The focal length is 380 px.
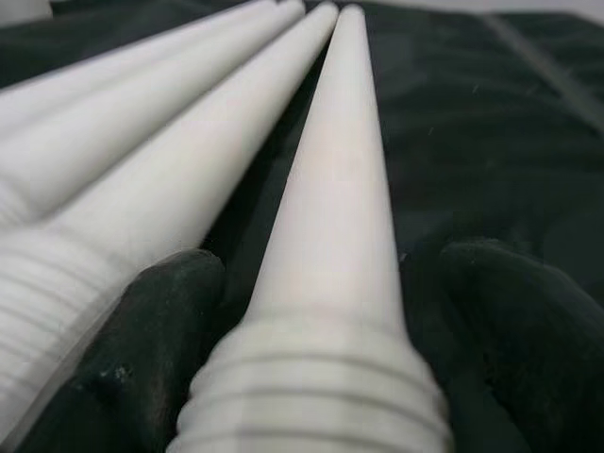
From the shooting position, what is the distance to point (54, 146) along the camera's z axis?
113 millimetres

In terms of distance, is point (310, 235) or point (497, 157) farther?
point (497, 157)

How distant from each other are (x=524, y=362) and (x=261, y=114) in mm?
135

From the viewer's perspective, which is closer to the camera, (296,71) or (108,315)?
(108,315)

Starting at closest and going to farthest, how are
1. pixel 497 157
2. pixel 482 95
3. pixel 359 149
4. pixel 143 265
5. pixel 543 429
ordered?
pixel 543 429 < pixel 143 265 < pixel 359 149 < pixel 497 157 < pixel 482 95

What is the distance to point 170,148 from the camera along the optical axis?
122mm

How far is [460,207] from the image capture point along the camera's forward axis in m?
0.156

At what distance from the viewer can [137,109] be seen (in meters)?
0.146

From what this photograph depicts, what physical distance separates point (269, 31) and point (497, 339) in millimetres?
258

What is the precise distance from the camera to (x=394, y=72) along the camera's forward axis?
276 millimetres

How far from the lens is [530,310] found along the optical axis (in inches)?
2.57

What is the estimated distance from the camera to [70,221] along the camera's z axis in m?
0.087

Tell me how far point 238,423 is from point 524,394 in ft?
0.163

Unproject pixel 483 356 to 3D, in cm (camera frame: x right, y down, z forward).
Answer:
(3.8, 2.8, 8.0)

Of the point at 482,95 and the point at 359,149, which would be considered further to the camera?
the point at 482,95

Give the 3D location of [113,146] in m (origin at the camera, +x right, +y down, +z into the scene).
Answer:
(-0.064, -0.025, 0.130)

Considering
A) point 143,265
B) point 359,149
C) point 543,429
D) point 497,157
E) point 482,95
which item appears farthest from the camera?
point 482,95

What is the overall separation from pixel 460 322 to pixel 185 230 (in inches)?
2.96

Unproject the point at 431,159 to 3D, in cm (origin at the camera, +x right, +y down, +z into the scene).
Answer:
(6.3, -3.0, 18.7)

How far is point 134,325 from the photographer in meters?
0.061

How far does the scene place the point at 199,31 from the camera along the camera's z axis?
0.759ft

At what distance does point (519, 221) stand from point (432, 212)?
0.110ft
